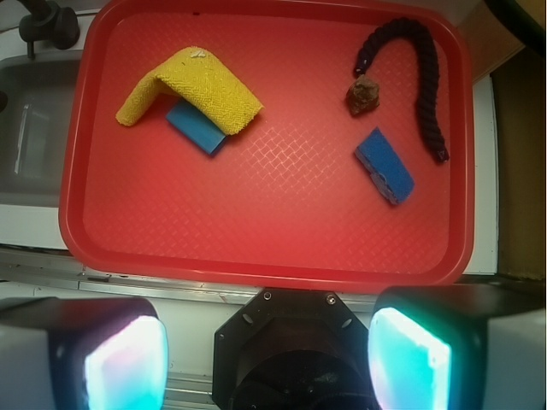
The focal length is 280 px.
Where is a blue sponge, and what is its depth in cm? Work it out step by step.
Location: (385, 164)
Edge pixels: (365, 138), (405, 199)
Apparent size = sqrt((405 - 365)^2 + (199 - 138)^2) = 73 px
Real size: about 7.0 cm
Distance from the camera = focal length * real size / apparent size = 280 * 7.0 / 73 = 26.8 cm
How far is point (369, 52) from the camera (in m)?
0.284
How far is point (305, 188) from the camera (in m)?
0.288
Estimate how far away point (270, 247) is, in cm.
28.4
